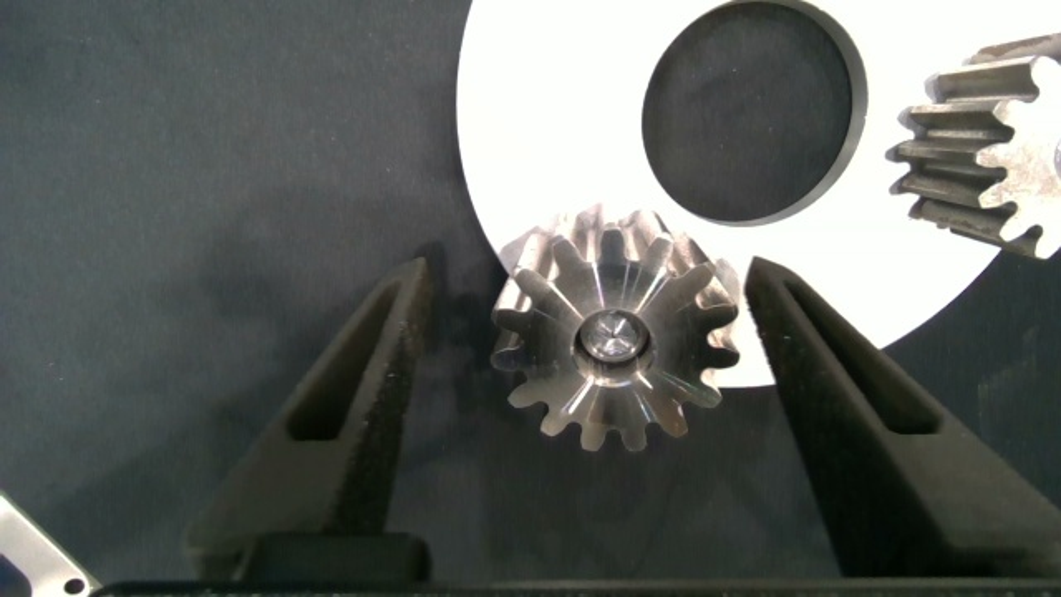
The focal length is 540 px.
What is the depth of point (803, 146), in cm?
13.0
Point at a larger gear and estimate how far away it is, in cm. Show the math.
Location: (617, 304)
Edge pixels: (501, 327), (728, 333)
Size in the image = √((728 - 501)² + (333 - 327)²) = 227 px
True size ≈ 4.7 cm
Distance = focal length · true size / size in the image = 540 · 4.7 / 227 = 11.2 cm
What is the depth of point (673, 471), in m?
0.160
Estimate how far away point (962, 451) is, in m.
0.074
